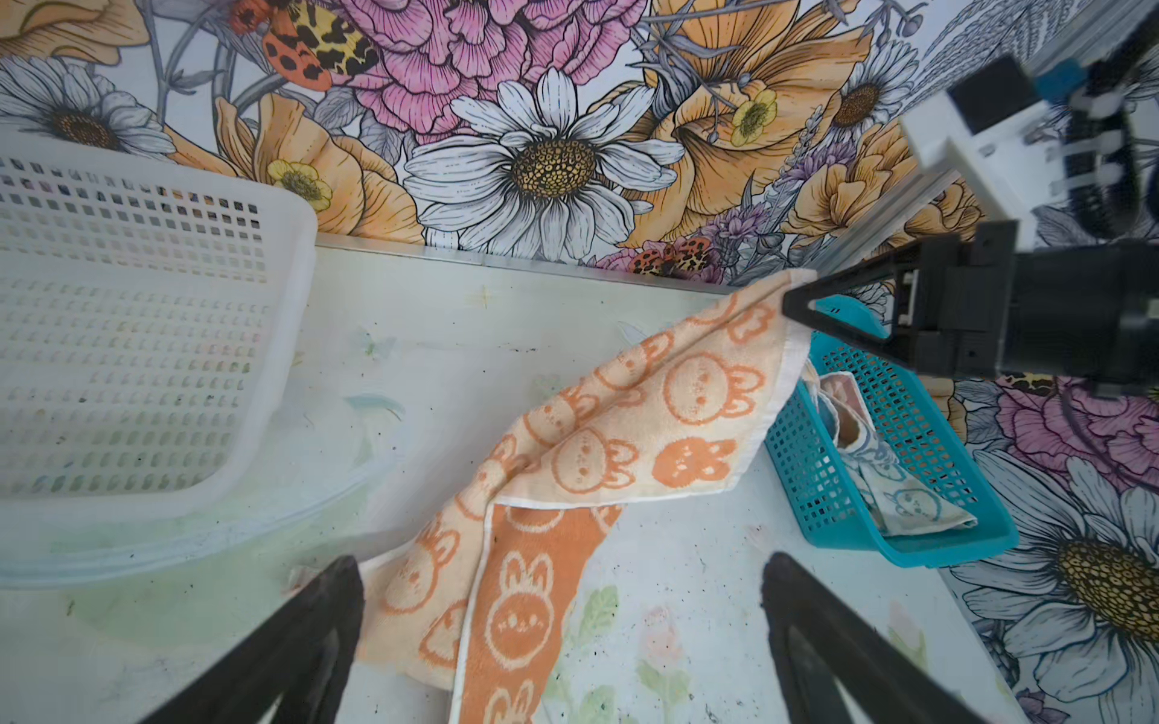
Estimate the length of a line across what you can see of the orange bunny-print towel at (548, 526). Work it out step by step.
Actual size ~ 35.3 cm
Edges: (417, 678), (762, 279)
Size in pixels = sqrt((762 - 417)**2 + (678 - 279)**2) = 527 px
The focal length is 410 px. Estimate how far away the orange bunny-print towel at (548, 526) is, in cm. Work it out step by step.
Depth = focal length * actual size / size in pixels = 410 * 35.3 / 527 = 27.5 cm
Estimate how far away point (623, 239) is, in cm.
62.3
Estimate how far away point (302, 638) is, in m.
0.073
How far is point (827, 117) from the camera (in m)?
0.527
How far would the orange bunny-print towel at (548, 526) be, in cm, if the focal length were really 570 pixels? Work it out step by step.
Depth = focal length * actual size / size in pixels = 570 * 35.3 / 527 = 38.2 cm
